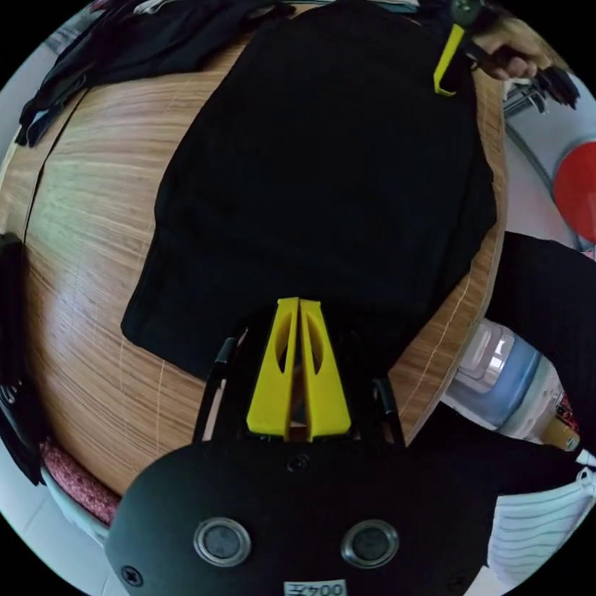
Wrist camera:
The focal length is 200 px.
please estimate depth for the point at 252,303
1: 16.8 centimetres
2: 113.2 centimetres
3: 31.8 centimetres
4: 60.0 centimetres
1
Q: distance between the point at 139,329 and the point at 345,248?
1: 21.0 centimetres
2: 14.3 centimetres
1
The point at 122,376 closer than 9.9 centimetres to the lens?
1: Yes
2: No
2
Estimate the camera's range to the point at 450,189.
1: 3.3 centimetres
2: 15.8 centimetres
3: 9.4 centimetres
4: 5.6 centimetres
2
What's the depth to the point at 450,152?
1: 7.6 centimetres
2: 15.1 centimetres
2
